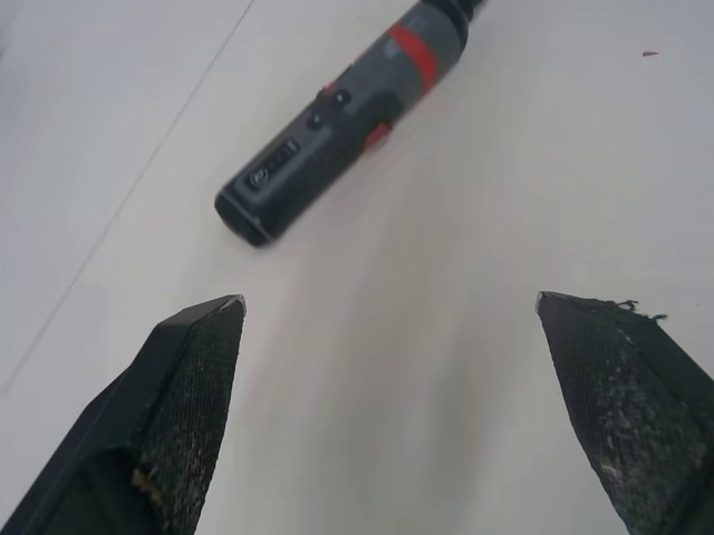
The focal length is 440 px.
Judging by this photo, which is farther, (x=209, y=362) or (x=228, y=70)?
(x=228, y=70)

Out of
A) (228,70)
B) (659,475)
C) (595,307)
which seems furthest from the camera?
(228,70)

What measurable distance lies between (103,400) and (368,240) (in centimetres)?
15.7

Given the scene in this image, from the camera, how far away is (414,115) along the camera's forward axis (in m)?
0.226

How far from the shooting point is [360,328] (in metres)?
0.196

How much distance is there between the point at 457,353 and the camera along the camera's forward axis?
7.09 inches

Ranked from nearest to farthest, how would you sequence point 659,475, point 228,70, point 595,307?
point 659,475
point 595,307
point 228,70

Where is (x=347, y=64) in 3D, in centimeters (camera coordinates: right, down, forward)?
(-0.5, -11.5, 24.4)

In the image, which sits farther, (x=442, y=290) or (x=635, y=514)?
(x=442, y=290)

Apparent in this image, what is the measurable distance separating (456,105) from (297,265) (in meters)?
0.114

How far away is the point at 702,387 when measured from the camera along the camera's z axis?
0.061m

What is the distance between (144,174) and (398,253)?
15.6 centimetres

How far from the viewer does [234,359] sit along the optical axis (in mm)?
98

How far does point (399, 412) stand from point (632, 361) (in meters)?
0.121

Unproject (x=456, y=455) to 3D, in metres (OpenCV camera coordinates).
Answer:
(0.037, 0.069, 0.163)

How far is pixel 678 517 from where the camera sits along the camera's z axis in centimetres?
6.0

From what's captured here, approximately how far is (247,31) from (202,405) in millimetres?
260

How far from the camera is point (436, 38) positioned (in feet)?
0.666

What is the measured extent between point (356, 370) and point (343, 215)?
2.98 inches

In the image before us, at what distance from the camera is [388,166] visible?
220 mm

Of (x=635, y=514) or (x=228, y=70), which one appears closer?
(x=635, y=514)

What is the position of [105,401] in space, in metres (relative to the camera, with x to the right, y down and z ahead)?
(-0.036, 0.019, 0.062)

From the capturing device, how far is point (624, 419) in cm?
7.0
